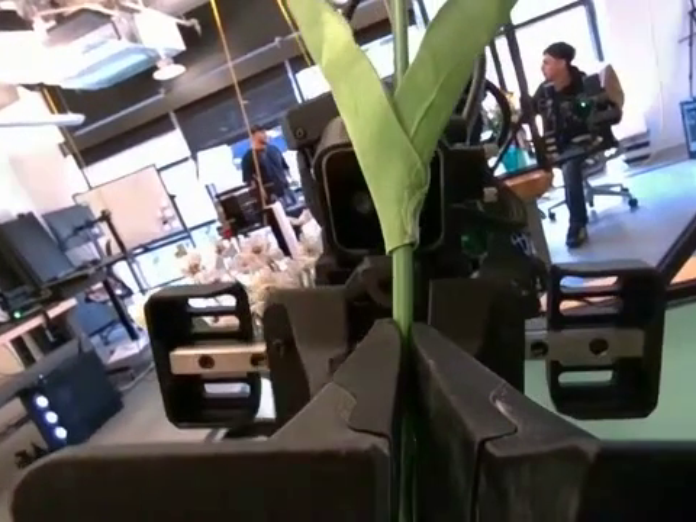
**Question:** The long leaves near (x=384, y=131) vs the surface at (x=635, y=242), which is nearer the lens?
**Answer:** long leaves near (x=384, y=131)

**Question:** If I'm looking through this camera, how far away is the surface at (x=645, y=47) in m? Just the number.
**Answer:** 4.11

**Question:** Say whether the surface at (x=644, y=60) sits closer to the lens than the surface at (x=166, y=427) does. (yes/no)
**Answer:** no

**Question:** How much distance separates the camera from the surface at (x=118, y=424) in m? Just the number.
**Answer:** 3.15

**Question:** The surface at (x=577, y=216) is less than 8 metres from camera, true? (yes/no)
**Answer:** yes

